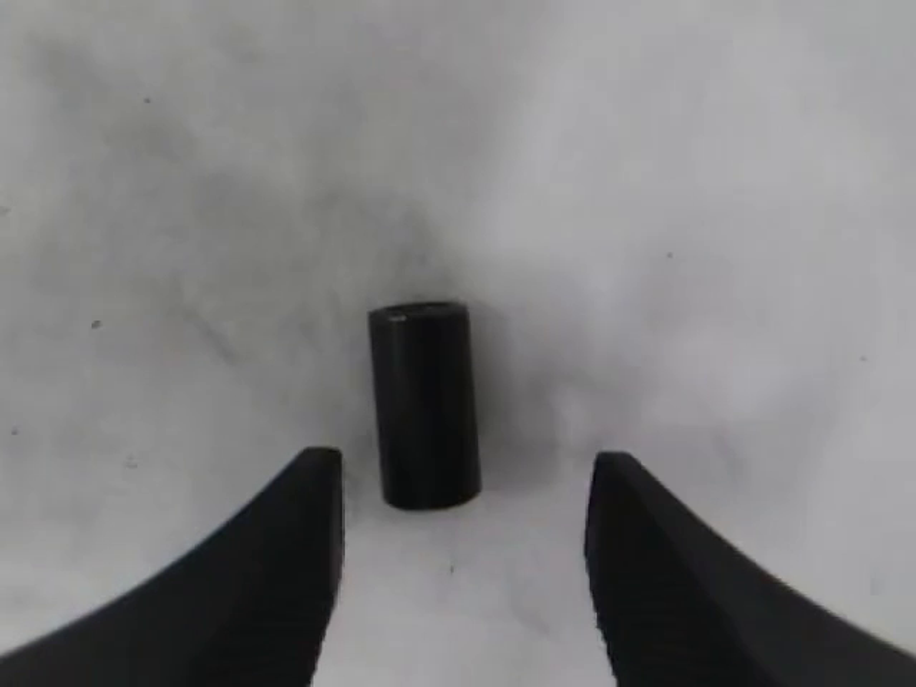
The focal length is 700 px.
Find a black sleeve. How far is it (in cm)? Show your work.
Pixel: (425, 405)
Edge pixels: (417, 302), (434, 510)
Apparent span = sqrt((434 - 417)^2 + (510 - 302)^2) = 209 px
Real span: about 3.5 cm
Depth = focal length * real span / apparent span = 700 * 3.5 / 209 = 11.7 cm
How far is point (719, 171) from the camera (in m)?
0.134
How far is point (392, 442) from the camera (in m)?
0.120
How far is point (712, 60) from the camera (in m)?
0.132
